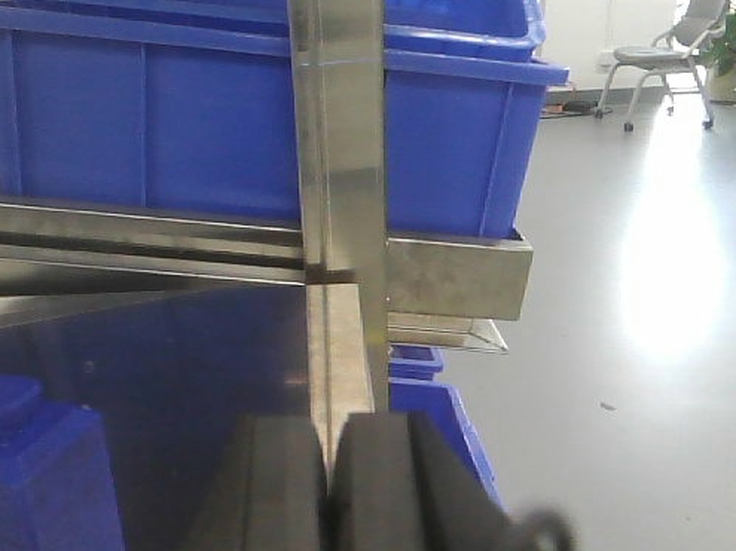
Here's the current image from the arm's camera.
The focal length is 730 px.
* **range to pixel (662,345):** 1875 millimeters.
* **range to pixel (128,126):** 577 millimeters.
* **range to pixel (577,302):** 2105 millimeters.
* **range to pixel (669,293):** 2134 millimeters.
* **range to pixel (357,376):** 441 millimeters.
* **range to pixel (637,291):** 2151 millimeters.
